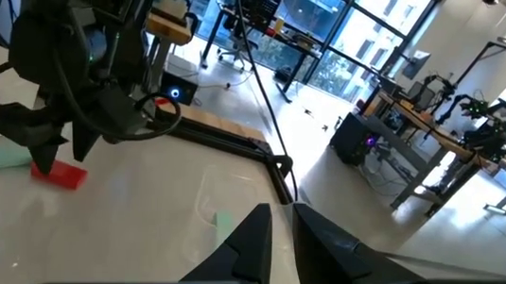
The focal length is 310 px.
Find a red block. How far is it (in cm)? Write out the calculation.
Position in the image: (66, 175)
Endpoints: (54, 184), (61, 161)
Apparent span = sqrt((61 - 54)**2 + (184 - 161)**2) = 24 px
Real span ~ 3.5 cm
Distance from the camera = focal length * real span / apparent span = 310 * 3.5 / 24 = 45.2 cm
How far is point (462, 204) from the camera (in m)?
4.198
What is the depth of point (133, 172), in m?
0.506
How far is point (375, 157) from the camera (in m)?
3.671
